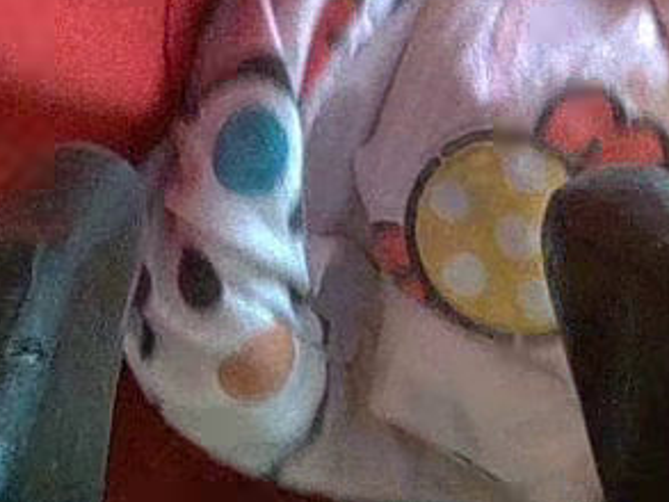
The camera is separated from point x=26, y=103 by 20 cm.
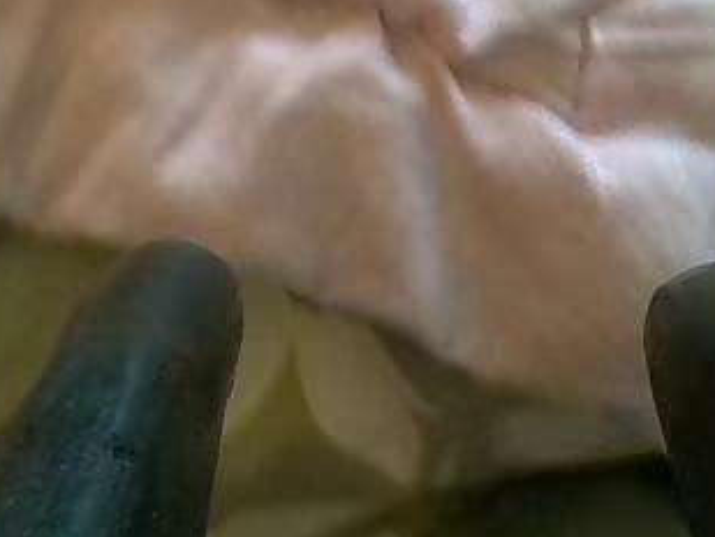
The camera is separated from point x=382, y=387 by 16 cm.
